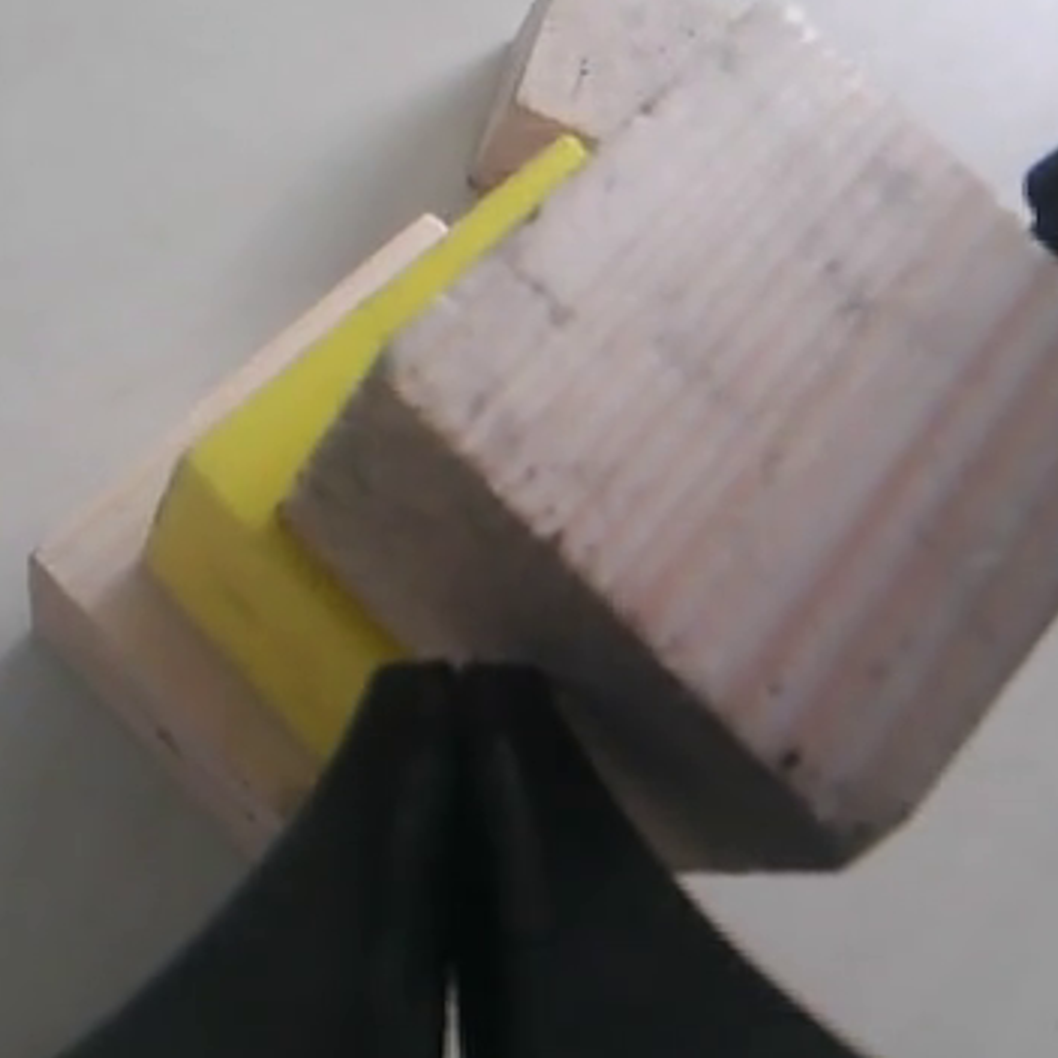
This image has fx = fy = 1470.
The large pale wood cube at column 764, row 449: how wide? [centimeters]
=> Roughly 4.8 cm
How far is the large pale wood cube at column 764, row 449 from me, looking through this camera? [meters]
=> Roughly 0.108 m
